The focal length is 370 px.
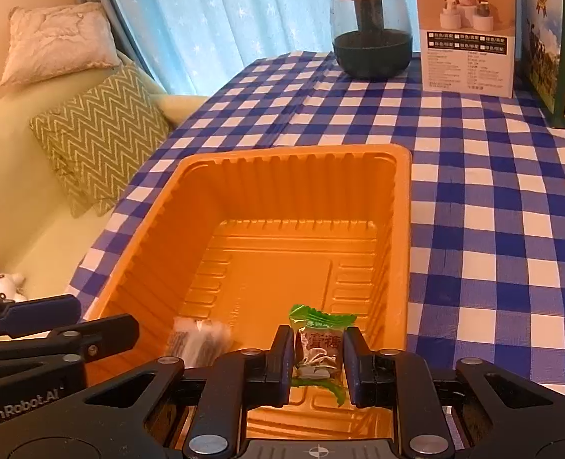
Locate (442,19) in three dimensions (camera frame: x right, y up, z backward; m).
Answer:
(0.203, 0.280, -0.407)

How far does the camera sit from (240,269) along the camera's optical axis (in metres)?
0.329

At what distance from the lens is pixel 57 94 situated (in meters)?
1.042

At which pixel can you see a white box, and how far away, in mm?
(468, 29), 399 mm

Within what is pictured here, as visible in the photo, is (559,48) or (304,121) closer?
(559,48)

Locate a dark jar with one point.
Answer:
(372, 34)

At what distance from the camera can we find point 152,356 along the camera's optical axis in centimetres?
27.5

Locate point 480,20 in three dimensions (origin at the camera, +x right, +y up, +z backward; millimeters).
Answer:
(246, 275, -381)

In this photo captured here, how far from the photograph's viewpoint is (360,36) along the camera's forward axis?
0.517 m

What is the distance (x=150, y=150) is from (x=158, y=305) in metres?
0.974

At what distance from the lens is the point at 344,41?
1.728ft

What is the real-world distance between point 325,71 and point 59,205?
3.367ft

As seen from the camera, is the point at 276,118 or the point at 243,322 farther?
the point at 276,118

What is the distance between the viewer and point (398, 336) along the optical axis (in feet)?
0.595

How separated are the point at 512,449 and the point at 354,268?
0.254m

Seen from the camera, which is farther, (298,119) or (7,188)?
(7,188)

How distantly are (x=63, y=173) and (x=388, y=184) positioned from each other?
113.4cm

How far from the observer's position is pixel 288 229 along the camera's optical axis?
0.348 m

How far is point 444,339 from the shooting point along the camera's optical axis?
0.774 ft

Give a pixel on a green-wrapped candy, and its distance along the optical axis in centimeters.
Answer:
[319, 341], 13.0 centimeters
